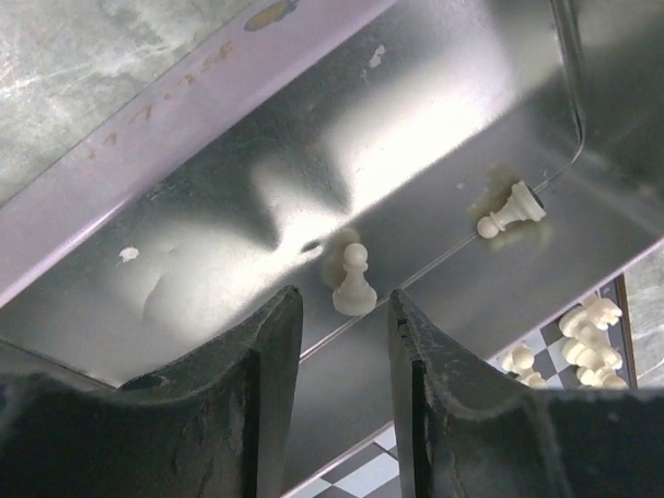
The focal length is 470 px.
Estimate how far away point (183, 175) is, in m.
0.129
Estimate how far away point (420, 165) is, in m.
0.155
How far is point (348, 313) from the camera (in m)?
0.168
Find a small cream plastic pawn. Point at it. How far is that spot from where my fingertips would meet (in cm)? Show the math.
Where the fingertips would meet: pixel (343, 293), depth ≈ 14.9 cm
Small cream plastic pawn: pixel (523, 208), depth ≈ 16.6 cm
Forward = object depth - fingertip depth = 16.6 - 14.9 = 1.7 cm
Right of the fingertips ≈ 6.3 cm
Down from the fingertips ≈ -2.8 cm
Straight-line distance = sqrt(forward^2 + right^2 + down^2) = sqrt(1.7^2 + 6.3^2 + (-2.8)^2) = 7.1 cm
